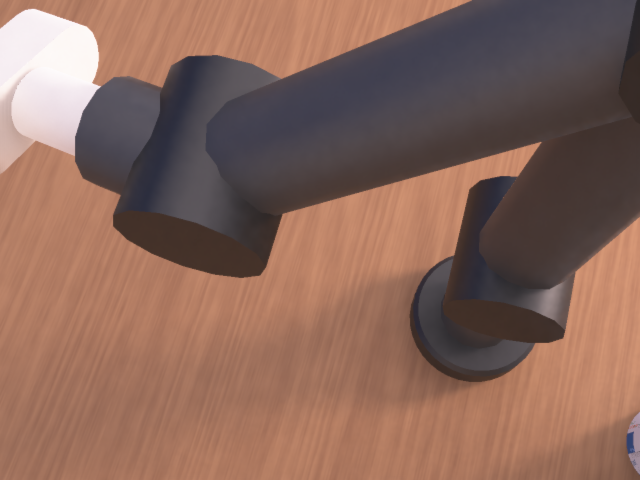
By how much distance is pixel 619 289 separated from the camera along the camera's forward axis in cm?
75.9

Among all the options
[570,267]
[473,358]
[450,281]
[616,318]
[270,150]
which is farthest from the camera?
[616,318]

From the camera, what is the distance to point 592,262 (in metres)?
0.768

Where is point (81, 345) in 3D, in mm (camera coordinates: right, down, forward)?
(-214, 95, 735)

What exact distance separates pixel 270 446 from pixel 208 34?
42.1cm

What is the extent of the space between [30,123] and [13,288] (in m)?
0.326

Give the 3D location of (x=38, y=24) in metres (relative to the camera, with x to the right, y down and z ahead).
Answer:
(-0.170, -0.130, 0.497)

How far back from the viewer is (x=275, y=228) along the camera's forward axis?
43.7 cm

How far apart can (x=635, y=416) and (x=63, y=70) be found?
0.545 m

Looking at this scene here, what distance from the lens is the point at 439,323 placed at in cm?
71.0

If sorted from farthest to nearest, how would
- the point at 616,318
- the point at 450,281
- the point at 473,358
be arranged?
the point at 616,318
the point at 473,358
the point at 450,281

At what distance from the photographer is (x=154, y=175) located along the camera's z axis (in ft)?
1.346

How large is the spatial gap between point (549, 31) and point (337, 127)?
101 millimetres

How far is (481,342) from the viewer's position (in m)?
0.683

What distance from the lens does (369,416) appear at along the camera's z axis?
717mm

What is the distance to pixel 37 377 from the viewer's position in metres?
0.725

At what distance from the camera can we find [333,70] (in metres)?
0.368

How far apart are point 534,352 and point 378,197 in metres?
0.203

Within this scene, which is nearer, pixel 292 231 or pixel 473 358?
pixel 473 358

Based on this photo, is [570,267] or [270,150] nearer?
[270,150]

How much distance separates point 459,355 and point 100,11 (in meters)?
0.509

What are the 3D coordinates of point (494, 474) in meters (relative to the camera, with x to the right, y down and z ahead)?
(0.149, 0.200, 0.701)

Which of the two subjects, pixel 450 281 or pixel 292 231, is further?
pixel 292 231
